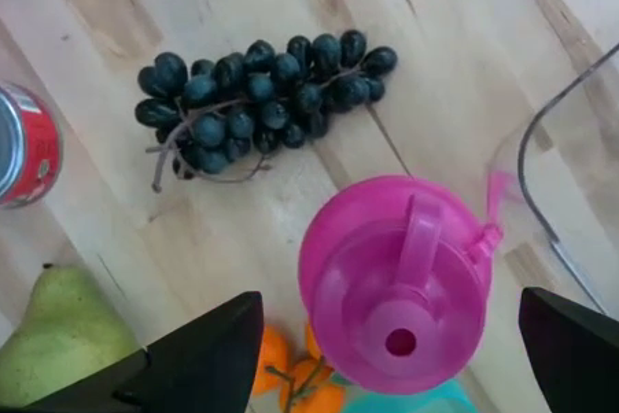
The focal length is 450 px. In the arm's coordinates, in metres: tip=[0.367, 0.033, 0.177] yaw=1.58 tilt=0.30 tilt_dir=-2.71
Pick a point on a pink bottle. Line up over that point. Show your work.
Pink bottle: at (397, 287)
Where the gripper would land: (404, 315)
Gap right in the picture ≈ -0.002 m
Gap up in the picture ≈ 0.008 m
Picture right, in the arm's axes = (cos(yaw), sin(yaw)) = (cos(1.58), sin(1.58)) = (-0.009, 1.000)
Picture up, in the arm's axes = (-sin(yaw), cos(yaw)) = (-1.000, -0.009)
Move = gap right × picture right + gap up × picture up = -0.002 × (-0.009, 1.000) + 0.008 × (-1.000, -0.009) = (-0.008, -0.002) m
Goal = tip + move = (0.367, 0.033) + (-0.008, -0.002) = (0.359, 0.031) m
Distance to move = √((-0.008)² + (-0.002)²) = 0.008 m
Lined up before moving (within 0.02 m)? 0.008 < 0.02, so yes
